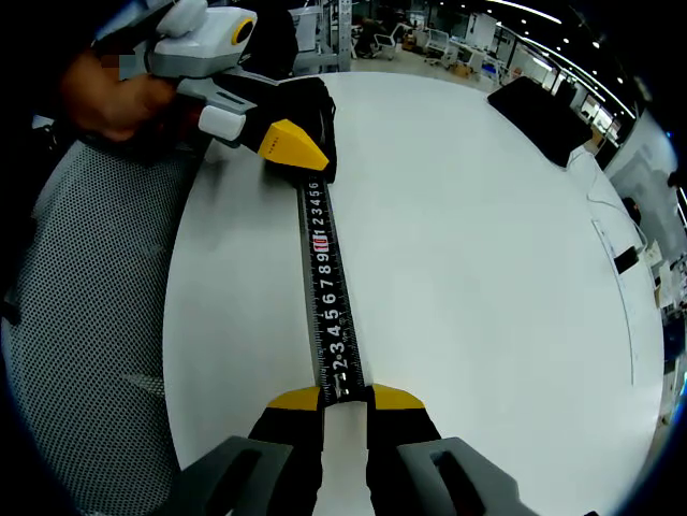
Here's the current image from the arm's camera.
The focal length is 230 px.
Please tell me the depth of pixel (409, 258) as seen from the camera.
approximately 6.4 inches

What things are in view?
Grippers, tape measure, white table, hand, chairs

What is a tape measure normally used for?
Measuring lengths

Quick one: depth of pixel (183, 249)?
approximately 6.6 inches

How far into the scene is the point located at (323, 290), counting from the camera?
approximately 5.1 inches

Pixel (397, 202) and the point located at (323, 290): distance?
approximately 4.2 inches

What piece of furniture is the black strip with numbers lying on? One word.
Table

